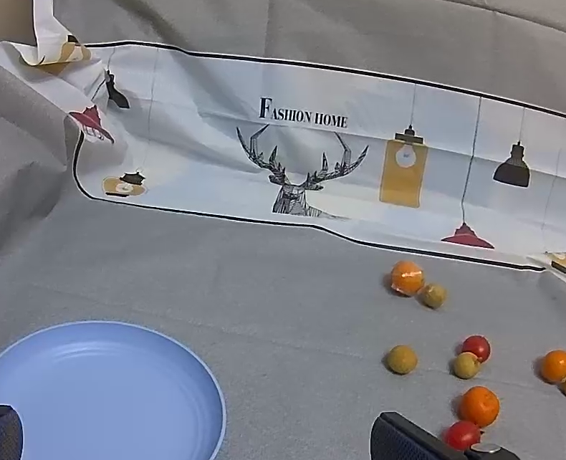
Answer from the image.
- pixel column 207, row 255 depth from viewpoint: 61 cm.
- closer one (pixel column 328, row 376, pixel column 33, row 216): Pixel column 328, row 376.
- distance camera to pixel column 542, row 413: 47 cm.
- distance camera to pixel column 236, row 82: 74 cm.
- measured distance pixel column 207, row 255 to pixel column 414, row 82: 38 cm.
- distance between pixel column 236, row 82 and pixel column 542, row 413: 57 cm.
- lens-to-pixel column 30, row 427 distance: 36 cm.
- pixel column 30, row 427 to pixel column 328, row 376 dist: 26 cm.
